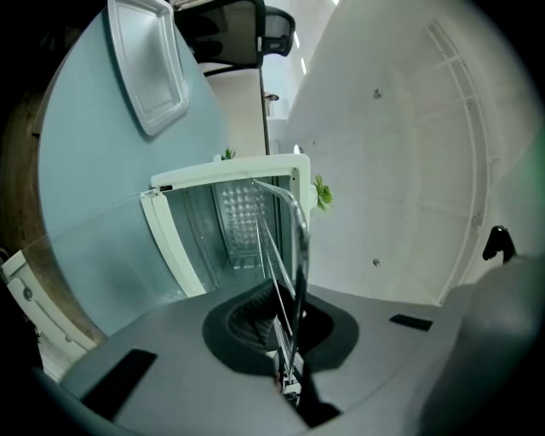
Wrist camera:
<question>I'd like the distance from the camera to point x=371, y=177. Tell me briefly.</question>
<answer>The estimated depth of point x=371, y=177 from the camera is 100 inches.</answer>
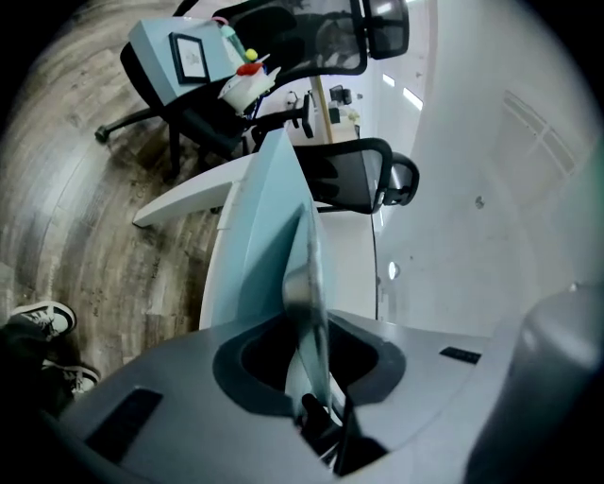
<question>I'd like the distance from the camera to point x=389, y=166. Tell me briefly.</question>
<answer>The estimated depth of point x=389, y=166 from the camera is 19 inches.</answer>
